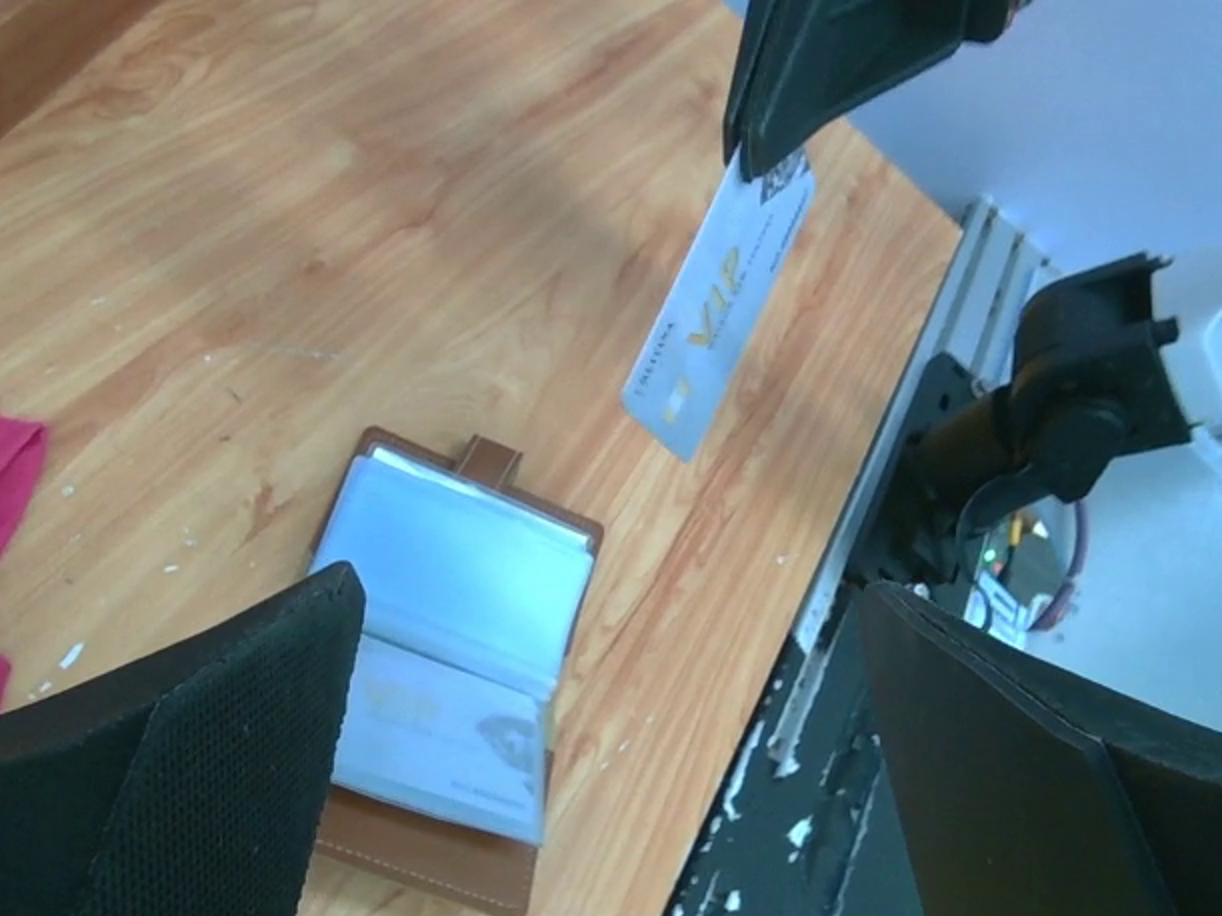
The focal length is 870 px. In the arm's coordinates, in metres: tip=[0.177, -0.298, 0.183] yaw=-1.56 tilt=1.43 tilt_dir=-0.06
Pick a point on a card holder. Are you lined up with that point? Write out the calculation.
Card holder: pixel (433, 855)
Going straight down, the gripper lands at: (401, 761)
Error right in the picture ≈ 0.015 m
Error up in the picture ≈ -0.024 m
Picture right, in the arm's axes = (cos(yaw), sin(yaw)) = (cos(-1.56), sin(-1.56)) = (0.011, -1.000)
Picture up, in the arm's axes = (-sin(yaw), cos(yaw)) = (1.000, 0.011)
Move = error right · picture right + error up · picture up = 0.015 · (0.011, -1.000) + (-0.024) · (1.000, 0.011) = (-0.024, -0.015) m
Goal = tip + move = (0.177, -0.298) + (-0.024, -0.015) = (0.153, -0.313) m
Length of the move = √((-0.024)² + (-0.015)²) = 0.028 m
Lined up (within 0.02 m)? 0.028 ≥ 0.02, so no
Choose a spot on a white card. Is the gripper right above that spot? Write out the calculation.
White card: pixel (709, 315)
Going straight down, the gripper lands at: (401, 761)
Error right in the picture ≈ 0.028 m
Error up in the picture ≈ 0.082 m
Picture right, in the arm's axes = (cos(yaw), sin(yaw)) = (cos(-1.56), sin(-1.56)) = (0.011, -1.000)
Picture up, in the arm's axes = (-sin(yaw), cos(yaw)) = (1.000, 0.011)
Move = error right · picture right + error up · picture up = 0.028 · (0.011, -1.000) + 0.082 · (1.000, 0.011) = (0.082, -0.027) m
Goal = tip + move = (0.177, -0.298) + (0.082, -0.027) = (0.259, -0.325) m
Length of the move = √(0.082² + (-0.027)²) = 0.086 m
Lined up (within 0.02 m)? 0.086 ≥ 0.02, so no
